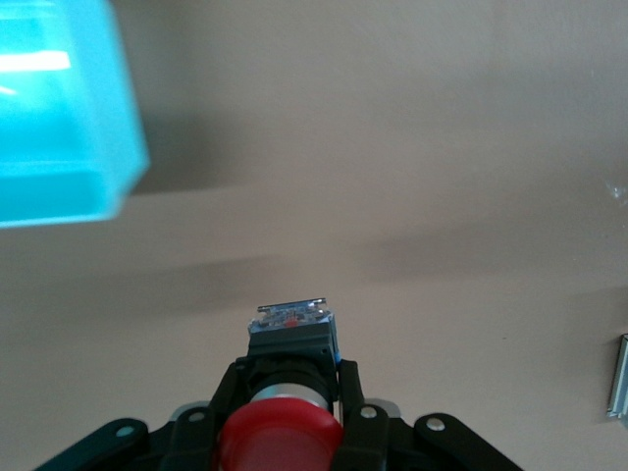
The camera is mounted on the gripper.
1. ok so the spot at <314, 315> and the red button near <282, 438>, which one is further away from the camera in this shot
The spot at <314, 315>.
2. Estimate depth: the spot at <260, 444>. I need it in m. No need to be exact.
Roughly 0.11 meters.
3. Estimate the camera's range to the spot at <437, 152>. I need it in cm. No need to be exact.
Roughly 25 centimeters.
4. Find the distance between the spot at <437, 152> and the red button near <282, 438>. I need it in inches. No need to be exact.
Roughly 8 inches.
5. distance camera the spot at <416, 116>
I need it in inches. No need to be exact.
Roughly 9 inches.
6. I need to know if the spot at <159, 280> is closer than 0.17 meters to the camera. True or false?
False.
